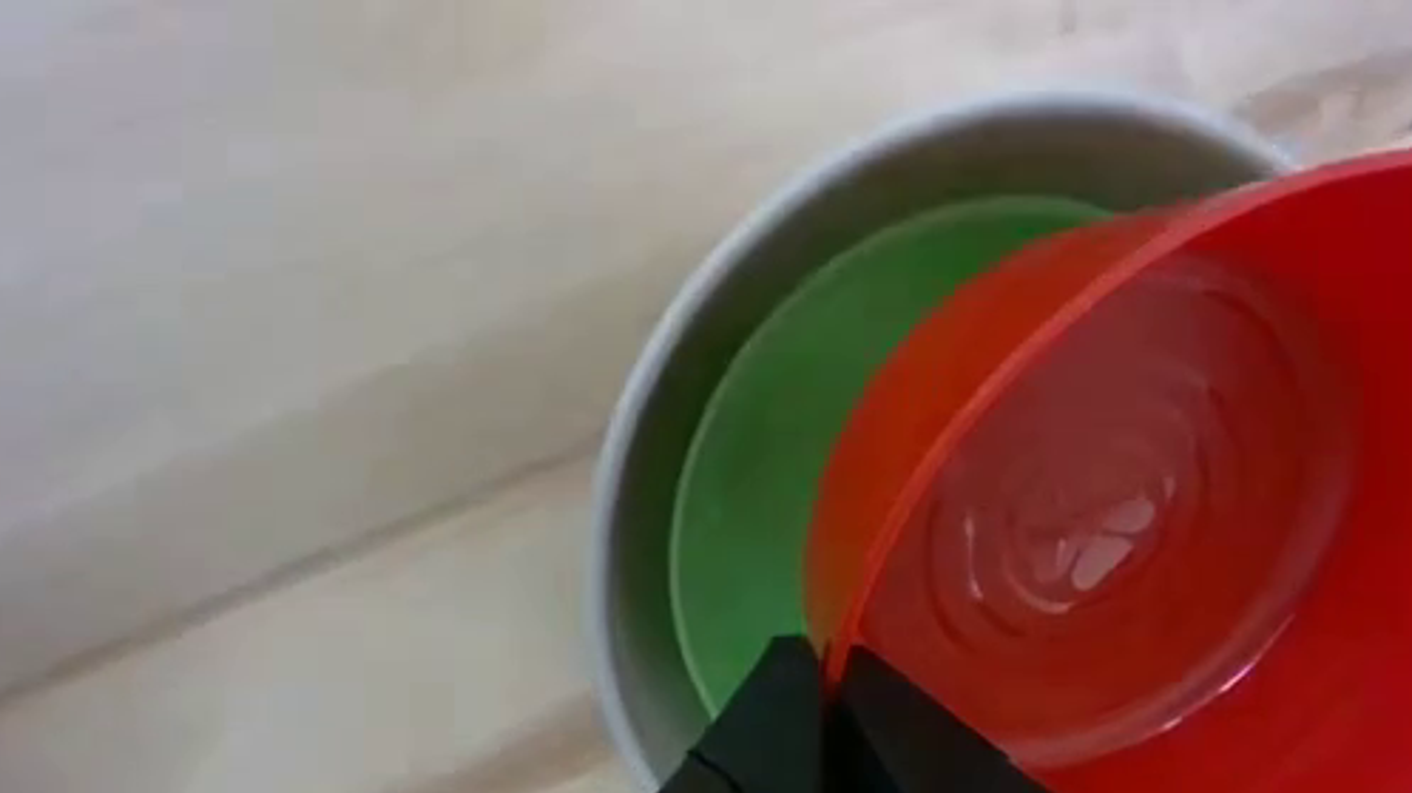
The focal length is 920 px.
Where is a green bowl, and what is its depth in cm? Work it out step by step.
Position in the image: (723, 567)
Opposite edges: (677, 619), (981, 201)
Size in pixels = √((981 - 677)² + (619 - 201)²) = 517 px
Real size ≈ 8.6 cm
Depth = focal length · real size / size in pixels = 920 · 8.6 / 517 = 15.3 cm
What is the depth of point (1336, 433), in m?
0.14
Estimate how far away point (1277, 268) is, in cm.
12.6
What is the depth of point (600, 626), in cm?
14.7
